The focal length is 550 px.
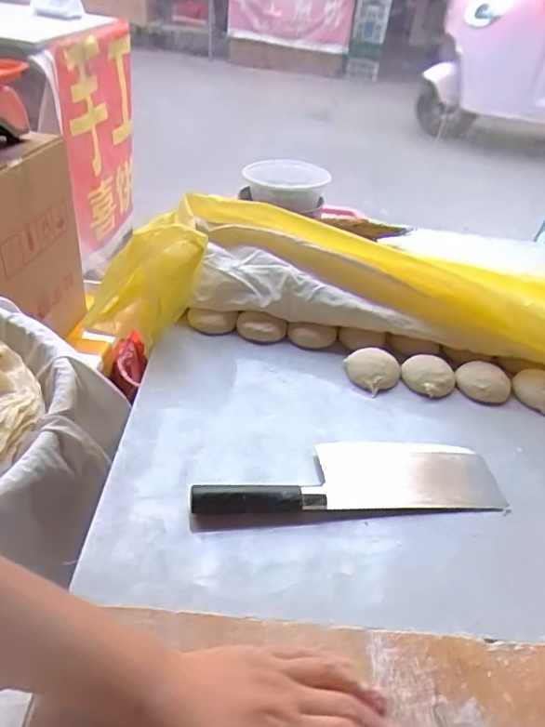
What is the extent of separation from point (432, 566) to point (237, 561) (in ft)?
0.537

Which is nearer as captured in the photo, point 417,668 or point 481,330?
point 417,668

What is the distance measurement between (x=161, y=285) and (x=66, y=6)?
1146mm

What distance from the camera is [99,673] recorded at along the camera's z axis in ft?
1.011

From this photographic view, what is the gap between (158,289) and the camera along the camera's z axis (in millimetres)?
664

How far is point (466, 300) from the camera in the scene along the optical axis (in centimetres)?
67.6

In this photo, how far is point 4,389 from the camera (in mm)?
673

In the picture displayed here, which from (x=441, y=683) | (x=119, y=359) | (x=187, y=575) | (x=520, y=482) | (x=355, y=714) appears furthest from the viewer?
(x=119, y=359)

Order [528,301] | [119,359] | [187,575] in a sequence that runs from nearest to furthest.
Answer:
[187,575] < [528,301] < [119,359]

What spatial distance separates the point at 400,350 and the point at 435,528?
0.263m

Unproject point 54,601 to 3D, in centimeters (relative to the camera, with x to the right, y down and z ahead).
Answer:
(-13.0, 14.2, 32.6)

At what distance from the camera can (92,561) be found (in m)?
0.419

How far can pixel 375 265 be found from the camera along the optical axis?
2.238ft

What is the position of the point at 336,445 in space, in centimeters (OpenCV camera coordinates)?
(6.3, 8.1, 53.8)

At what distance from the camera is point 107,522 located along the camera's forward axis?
450mm

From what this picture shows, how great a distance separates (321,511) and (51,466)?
1.023ft

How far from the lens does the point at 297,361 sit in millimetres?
660

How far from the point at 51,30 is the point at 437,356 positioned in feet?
5.241

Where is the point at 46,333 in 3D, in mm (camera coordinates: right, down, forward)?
(-318, -43, 769)

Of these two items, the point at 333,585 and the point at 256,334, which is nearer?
the point at 333,585

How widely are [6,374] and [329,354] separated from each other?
15.96 inches

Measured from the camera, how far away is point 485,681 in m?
0.380

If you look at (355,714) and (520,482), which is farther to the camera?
(520,482)
